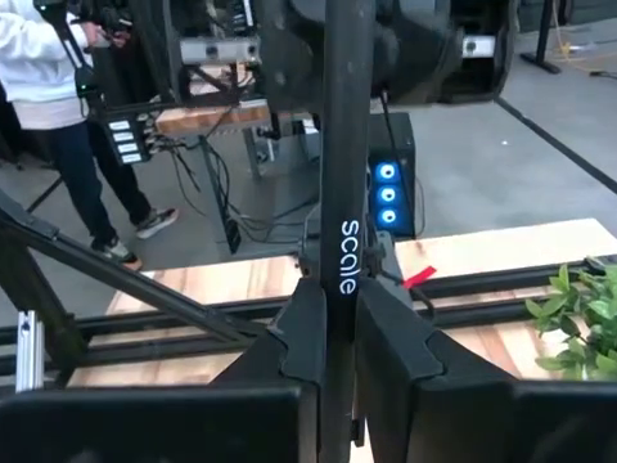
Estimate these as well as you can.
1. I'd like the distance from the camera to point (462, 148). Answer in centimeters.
about 283.3 centimeters
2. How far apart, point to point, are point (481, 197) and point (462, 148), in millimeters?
about 663 millimeters
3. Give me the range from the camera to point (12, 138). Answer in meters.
about 3.608 meters
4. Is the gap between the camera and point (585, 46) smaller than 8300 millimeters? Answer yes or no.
yes
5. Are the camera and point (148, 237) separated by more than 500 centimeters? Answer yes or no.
no
